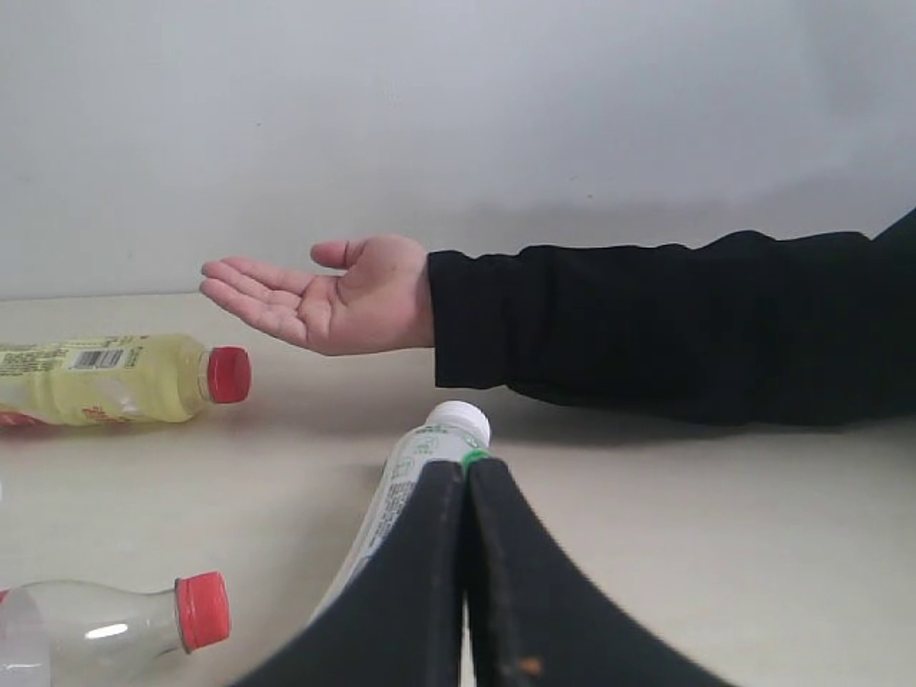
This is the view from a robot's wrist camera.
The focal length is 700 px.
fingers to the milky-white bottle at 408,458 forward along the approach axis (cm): 21
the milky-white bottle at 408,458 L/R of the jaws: left
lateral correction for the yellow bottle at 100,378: left
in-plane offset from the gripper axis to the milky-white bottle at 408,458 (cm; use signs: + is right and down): [-2, 12]
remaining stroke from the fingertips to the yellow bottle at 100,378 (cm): 34
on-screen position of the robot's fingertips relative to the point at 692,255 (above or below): below
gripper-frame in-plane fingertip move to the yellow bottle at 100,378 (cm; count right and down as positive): [-24, 13]
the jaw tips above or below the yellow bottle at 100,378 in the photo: below
